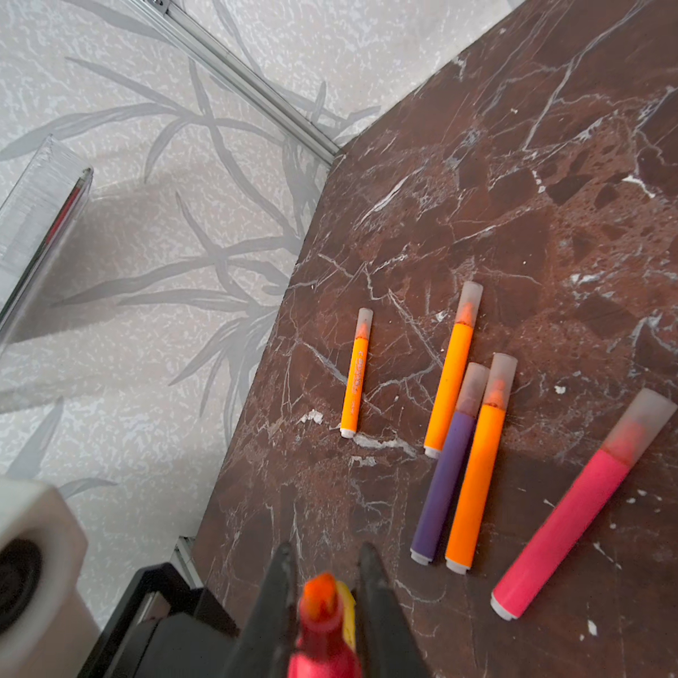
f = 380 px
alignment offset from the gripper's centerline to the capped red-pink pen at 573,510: 5.1 inches right / 2.8 inches down
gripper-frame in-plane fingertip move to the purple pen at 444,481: 3.4 inches right / 4.3 inches down
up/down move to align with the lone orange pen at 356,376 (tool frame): 4.6 inches down
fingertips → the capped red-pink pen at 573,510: 6.5 inches
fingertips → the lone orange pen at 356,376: 11.7 inches
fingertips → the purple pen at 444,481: 7.5 inches
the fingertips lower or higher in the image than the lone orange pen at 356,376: lower
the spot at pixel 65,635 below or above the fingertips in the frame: below
